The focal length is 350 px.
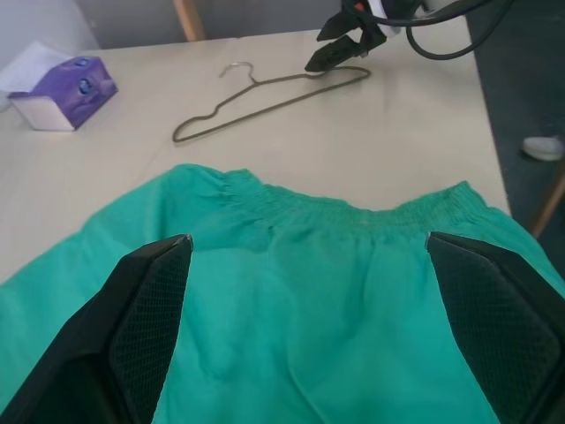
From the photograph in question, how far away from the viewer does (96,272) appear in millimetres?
302

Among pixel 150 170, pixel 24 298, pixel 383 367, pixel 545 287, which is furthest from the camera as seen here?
pixel 150 170

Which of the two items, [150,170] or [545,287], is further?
[150,170]

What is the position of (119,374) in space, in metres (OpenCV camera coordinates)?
(-0.028, 0.028, 0.061)

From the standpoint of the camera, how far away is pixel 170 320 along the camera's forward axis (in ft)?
0.279

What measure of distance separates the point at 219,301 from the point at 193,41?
61.8cm

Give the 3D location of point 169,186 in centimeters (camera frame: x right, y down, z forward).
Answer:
(-11.0, -2.8, 34.3)

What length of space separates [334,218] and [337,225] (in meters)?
0.012

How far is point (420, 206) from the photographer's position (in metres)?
0.276

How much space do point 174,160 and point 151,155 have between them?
3.9cm

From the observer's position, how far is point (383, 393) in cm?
19.5

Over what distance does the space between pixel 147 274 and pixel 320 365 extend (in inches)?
6.49

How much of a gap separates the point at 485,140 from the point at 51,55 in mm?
629

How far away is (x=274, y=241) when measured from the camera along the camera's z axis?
271 millimetres

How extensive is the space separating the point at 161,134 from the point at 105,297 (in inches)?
17.36

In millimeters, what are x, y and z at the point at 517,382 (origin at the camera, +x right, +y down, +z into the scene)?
(45, 32, 66)

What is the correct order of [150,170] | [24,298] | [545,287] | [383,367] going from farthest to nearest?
1. [150,170]
2. [24,298]
3. [383,367]
4. [545,287]

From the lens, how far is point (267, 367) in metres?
0.218

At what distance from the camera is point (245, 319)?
0.237 meters

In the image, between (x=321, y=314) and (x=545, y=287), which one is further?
(x=321, y=314)

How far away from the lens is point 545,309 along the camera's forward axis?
6.1 centimetres

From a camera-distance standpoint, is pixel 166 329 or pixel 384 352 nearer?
pixel 166 329

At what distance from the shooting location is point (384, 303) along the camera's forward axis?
227 mm
